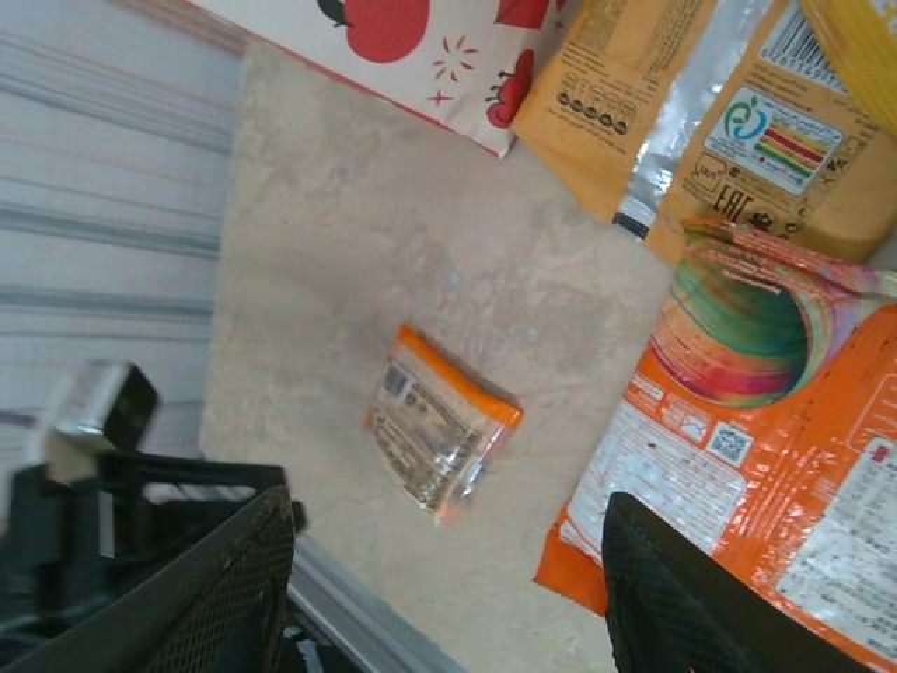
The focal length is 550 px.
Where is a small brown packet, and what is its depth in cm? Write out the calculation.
Pixel: (442, 433)
Opposite edges: (392, 470), (468, 365)
Size in pixels = √((468 - 392)² + (470 - 365)²) = 130 px
True size ≈ 7.4 cm
Depth = focal length × true size / size in pixels = 550 × 7.4 / 130 = 31.3 cm
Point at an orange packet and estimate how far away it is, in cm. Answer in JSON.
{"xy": [756, 421], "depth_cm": 18.0}
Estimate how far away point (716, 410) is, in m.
0.189
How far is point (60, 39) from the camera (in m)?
0.491
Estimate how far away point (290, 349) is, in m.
0.448
